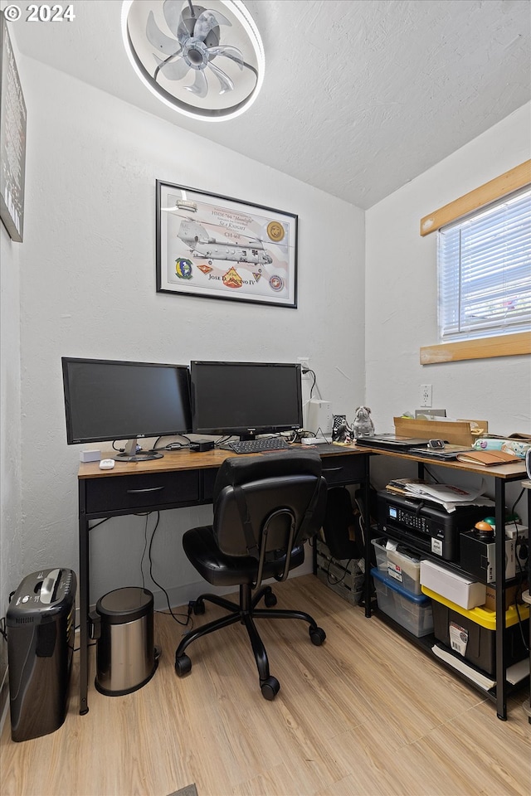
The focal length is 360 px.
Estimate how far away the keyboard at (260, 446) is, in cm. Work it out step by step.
Edges: (224, 449), (287, 442)
Actual span ≈ 32.6 cm
Apparent span = sqrt((287 - 224)^2 + (449 - 442)^2) = 63 px
Depth = focal length * actual span / apparent span = 360 * 32.6 / 63 = 186.3 cm
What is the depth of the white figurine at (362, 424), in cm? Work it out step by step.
Edges: (363, 406), (363, 437)
Actual span ≈ 18.8 cm
Apparent span = 437 - 406 = 31 px
Depth = focal length * actual span / apparent span = 360 * 18.8 / 31 = 218.3 cm
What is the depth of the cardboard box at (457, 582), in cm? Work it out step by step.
Edges: (419, 572), (486, 601)
Actual span ≈ 29.8 cm
Apparent span = sqrt((486 - 419)^2 + (601 - 572)^2) = 73 px
Depth = focal length * actual span / apparent span = 360 * 29.8 / 73 = 147.0 cm
